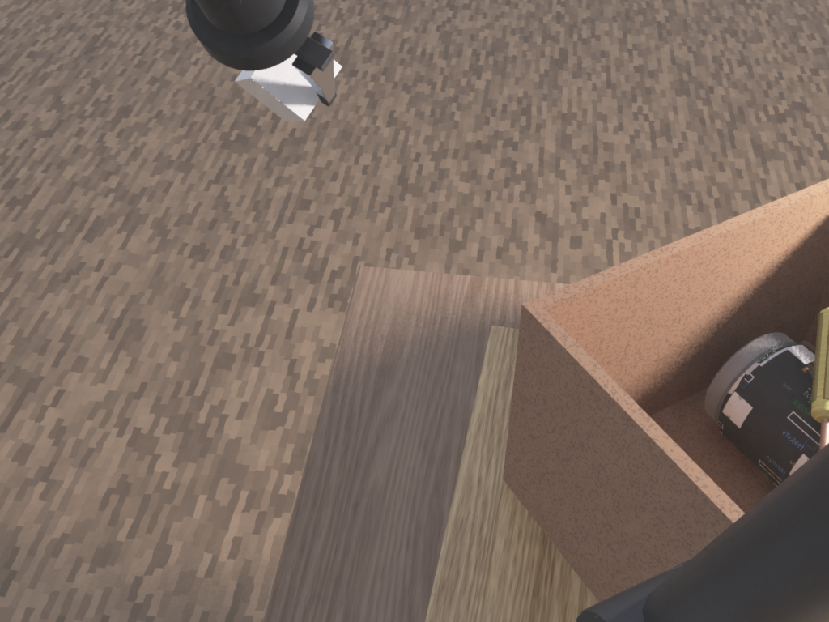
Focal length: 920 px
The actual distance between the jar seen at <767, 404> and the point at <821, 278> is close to 0.15 meters.
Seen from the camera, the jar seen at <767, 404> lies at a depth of 0.61 meters.
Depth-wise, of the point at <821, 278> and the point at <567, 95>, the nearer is the point at <821, 278>.
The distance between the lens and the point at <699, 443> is 0.67 meters.
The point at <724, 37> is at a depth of 2.56 meters.
